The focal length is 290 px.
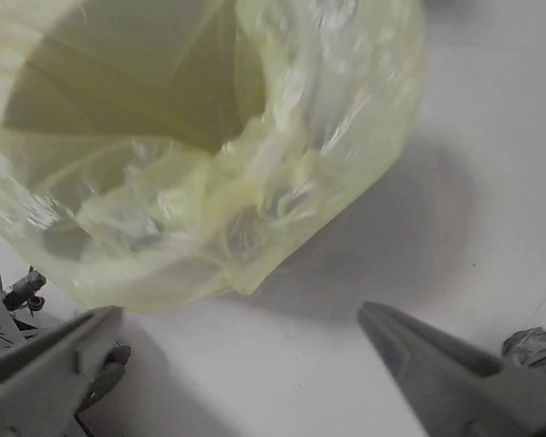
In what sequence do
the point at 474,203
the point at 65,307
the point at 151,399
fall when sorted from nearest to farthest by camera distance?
the point at 474,203 → the point at 151,399 → the point at 65,307

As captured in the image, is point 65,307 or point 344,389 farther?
point 65,307

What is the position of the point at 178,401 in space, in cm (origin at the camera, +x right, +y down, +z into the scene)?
(-11.4, 24.1, 33.3)

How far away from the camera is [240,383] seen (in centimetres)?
32.3

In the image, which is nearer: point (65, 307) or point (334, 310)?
point (334, 310)

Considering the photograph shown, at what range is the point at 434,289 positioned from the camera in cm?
29.7

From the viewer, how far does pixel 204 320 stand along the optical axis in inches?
13.42

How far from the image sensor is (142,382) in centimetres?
34.5

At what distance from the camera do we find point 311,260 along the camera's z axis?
1.072 feet

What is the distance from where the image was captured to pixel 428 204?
309 millimetres

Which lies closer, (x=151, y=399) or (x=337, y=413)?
(x=337, y=413)

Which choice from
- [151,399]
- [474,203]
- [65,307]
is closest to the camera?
[474,203]

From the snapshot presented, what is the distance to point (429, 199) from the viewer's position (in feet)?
1.012

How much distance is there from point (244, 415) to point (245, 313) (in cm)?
12.8

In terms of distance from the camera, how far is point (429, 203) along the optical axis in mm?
308

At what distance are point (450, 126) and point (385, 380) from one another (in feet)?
0.986

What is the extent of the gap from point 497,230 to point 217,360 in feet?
1.172

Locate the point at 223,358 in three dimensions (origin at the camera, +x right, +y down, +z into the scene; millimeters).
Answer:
(-56, 170, 330)

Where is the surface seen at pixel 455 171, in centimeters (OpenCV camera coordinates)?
(21.4, -4.7, 30.5)

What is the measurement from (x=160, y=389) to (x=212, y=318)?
12.8 centimetres

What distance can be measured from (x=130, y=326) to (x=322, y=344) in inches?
9.91

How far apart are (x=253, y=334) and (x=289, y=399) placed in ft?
0.286

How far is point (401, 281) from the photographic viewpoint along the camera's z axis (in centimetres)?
30.5
